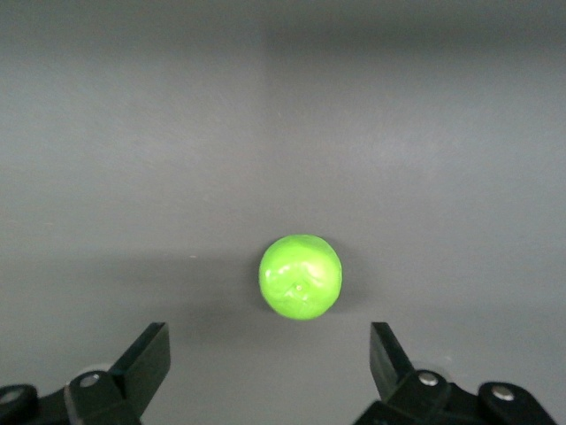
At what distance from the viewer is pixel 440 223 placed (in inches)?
13.59

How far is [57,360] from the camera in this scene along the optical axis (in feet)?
1.255

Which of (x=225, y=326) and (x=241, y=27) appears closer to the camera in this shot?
(x=241, y=27)

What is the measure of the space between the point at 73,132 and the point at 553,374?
56.1 centimetres

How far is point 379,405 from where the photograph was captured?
0.087m

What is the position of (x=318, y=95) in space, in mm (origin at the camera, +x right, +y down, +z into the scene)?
(33, -118, 340)

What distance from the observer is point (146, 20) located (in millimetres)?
343

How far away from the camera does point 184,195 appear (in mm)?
357

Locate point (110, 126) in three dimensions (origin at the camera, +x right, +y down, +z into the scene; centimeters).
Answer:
(-18.3, -9.1, 35.5)

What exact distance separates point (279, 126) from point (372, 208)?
0.411 ft

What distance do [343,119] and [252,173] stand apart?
0.348ft

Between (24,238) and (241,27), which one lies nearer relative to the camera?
(241,27)

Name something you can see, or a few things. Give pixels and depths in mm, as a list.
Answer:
- apple (301, 277): 287 mm

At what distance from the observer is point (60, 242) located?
369 millimetres

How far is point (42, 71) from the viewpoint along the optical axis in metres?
0.353

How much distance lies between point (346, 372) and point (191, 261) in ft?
0.667

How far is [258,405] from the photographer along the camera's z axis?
374 millimetres

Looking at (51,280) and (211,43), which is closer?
(211,43)
